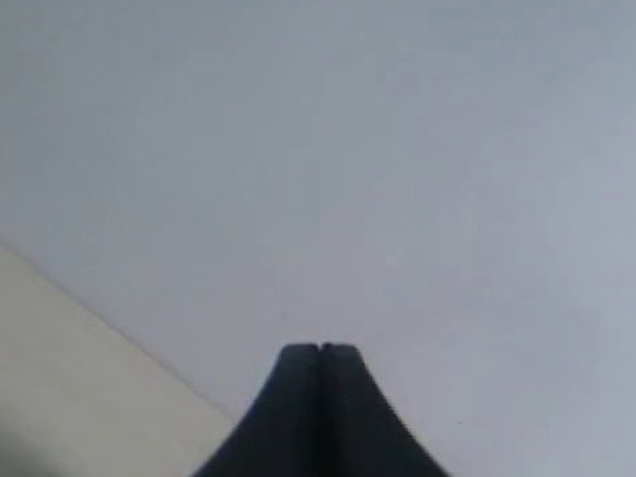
[request] Give me the range from the camera to the surface at (578, 184). Give it in millimeters.
[reply] 673
[request] Which is farther from the spot the photo was taken from, the surface at (45, 133) or the surface at (428, 386)?
[reply] surface at (428, 386)
[request] Depth to the surface at (109, 113), please. Give it in millimeters.
[reply] 634
[request] Please verify whether the lens is less than 1000mm from the surface at (452, 160).
[reply] Yes.
[request] If I'm looking through this camera, how far away is the surface at (366, 266) (millimeters)?
[reply] 695
[request] Along the viewing direction, how far away is the surface at (75, 143) (millimeters)?
[reply] 642
